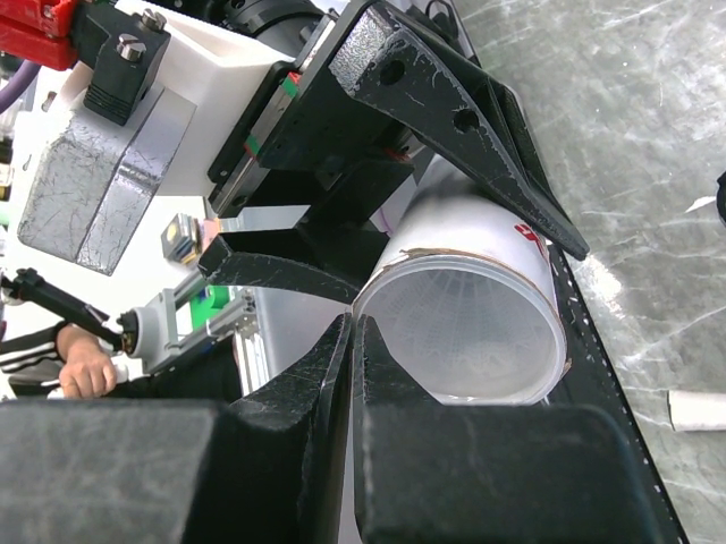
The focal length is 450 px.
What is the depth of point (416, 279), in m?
0.142
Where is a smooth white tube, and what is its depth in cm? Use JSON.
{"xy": [694, 410], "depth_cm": 32.5}
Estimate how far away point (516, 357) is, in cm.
14.6
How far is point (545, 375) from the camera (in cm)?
14.4
